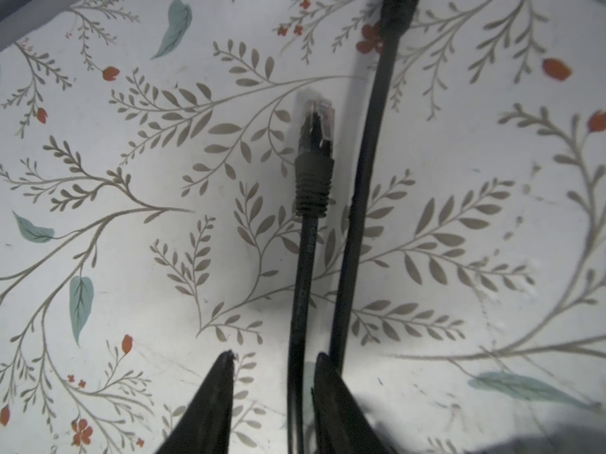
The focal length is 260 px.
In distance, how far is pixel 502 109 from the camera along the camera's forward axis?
0.107 metres

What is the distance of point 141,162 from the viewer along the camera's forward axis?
11.4 cm

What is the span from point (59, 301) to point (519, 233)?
0.209 meters

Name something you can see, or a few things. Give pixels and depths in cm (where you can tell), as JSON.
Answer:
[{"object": "black cable", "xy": [302, 275]}, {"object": "floral bench", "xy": [80, 197], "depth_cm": 11.6}]

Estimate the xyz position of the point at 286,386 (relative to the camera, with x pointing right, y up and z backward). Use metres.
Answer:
(-0.008, -0.065, -0.113)

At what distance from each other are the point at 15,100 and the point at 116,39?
65 mm

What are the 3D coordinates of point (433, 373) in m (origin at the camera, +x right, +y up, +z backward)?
(0.051, -0.055, -0.110)

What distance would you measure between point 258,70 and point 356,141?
0.052 m

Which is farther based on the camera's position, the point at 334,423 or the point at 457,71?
the point at 457,71

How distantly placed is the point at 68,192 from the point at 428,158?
169 millimetres

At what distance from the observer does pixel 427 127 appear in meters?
0.108

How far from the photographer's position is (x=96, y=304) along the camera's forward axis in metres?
0.117

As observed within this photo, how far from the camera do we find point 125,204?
115mm

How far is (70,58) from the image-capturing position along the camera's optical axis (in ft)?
0.376

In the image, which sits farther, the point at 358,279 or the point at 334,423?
the point at 358,279

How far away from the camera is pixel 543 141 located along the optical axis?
0.107 metres

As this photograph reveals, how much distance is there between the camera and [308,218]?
0.346ft
